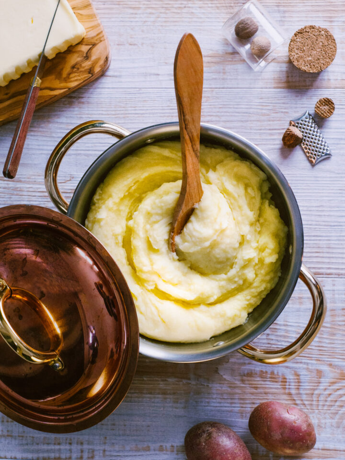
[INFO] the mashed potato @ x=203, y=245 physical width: 19cm
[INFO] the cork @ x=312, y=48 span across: 5cm
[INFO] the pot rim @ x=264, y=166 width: 22cm
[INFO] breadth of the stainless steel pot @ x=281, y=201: 21cm
